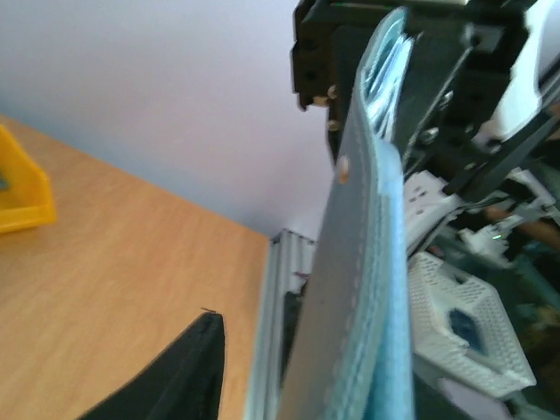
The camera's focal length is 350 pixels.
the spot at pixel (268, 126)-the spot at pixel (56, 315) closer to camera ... The spot at pixel (56, 315).
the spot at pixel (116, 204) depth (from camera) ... 0.634m.
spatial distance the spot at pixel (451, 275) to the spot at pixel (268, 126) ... 0.622m.
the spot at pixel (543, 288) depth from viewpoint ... 3.326m.
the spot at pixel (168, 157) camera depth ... 0.755m.
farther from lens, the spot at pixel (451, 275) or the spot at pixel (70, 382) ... The spot at pixel (451, 275).
